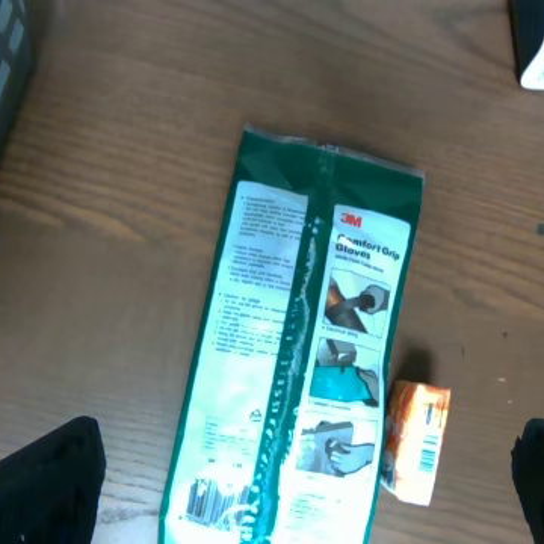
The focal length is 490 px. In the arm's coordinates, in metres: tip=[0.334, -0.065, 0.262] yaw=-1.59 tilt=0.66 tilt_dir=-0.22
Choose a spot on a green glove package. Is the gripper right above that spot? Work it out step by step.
Green glove package: at (274, 473)
Going straight down, the gripper lands at: (249, 389)
Error right in the image ~ 0.017 m
Error up in the image ~ -0.052 m
Image right, in the arm's axes = (cos(yaw), sin(yaw)) = (cos(-1.59), sin(-1.59)) = (-0.019, -1.000)
Image up, in the arm's axes = (-sin(yaw), cos(yaw)) = (1.000, -0.019)
Move = error right * image right + error up * image up = 0.017 * (-0.019, -1.000) + (-0.052) * (1.000, -0.019) = (-0.052, -0.016) m
Goal = tip + move = (0.334, -0.065) + (-0.052, -0.016) = (0.282, -0.081) m
Distance to move = sqrt((-0.052)**2 + (-0.016)**2) = 0.054 m
Lined up (within 0.02 m)? 0.054 >= 0.02, so no
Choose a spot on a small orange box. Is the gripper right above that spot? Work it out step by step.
Small orange box: at (417, 401)
Going straight down, the gripper lands at: (249, 389)
Error right in the image ~ 0.110 m
Error up in the image ~ -0.007 m
Image right, in the arm's axes = (cos(yaw), sin(yaw)) = (cos(-1.59), sin(-1.59)) = (-0.019, -1.000)
Image up, in the arm's axes = (-sin(yaw), cos(yaw)) = (1.000, -0.019)
Move = error right * image right + error up * image up = 0.110 * (-0.019, -1.000) + (-0.007) * (1.000, -0.019) = (-0.009, -0.110) m
Goal = tip + move = (0.334, -0.065) + (-0.009, -0.110) = (0.325, -0.175) m
Distance to move = sqrt((-0.009)**2 + (-0.110)**2) = 0.110 m
Lined up (within 0.02 m)? 0.110 >= 0.02, so no
